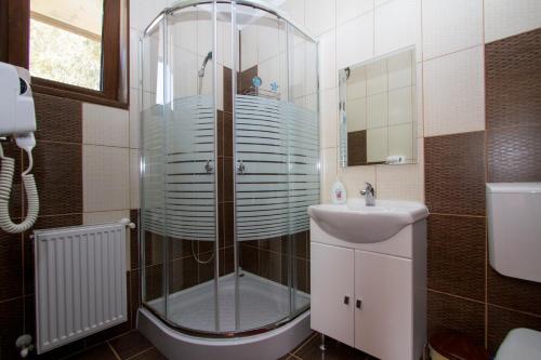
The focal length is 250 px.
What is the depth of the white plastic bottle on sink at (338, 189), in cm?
163.8
